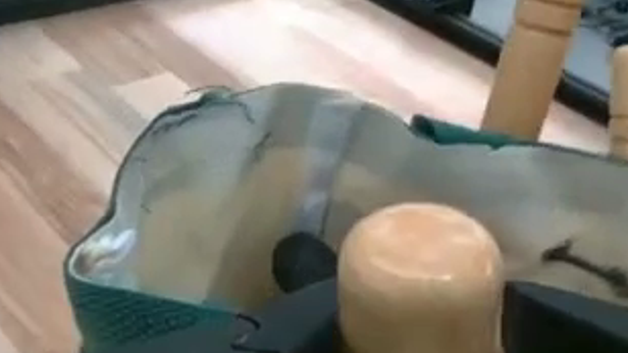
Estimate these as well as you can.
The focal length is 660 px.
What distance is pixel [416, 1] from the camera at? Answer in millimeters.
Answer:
573mm.
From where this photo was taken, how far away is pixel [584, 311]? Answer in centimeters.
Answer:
8.0cm.
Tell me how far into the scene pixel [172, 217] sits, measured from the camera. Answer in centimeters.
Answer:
15.6cm.
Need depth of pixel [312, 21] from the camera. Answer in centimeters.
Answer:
55.5cm.
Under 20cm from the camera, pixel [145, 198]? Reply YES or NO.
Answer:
YES.
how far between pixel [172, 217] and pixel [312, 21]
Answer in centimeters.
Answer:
42.4cm.
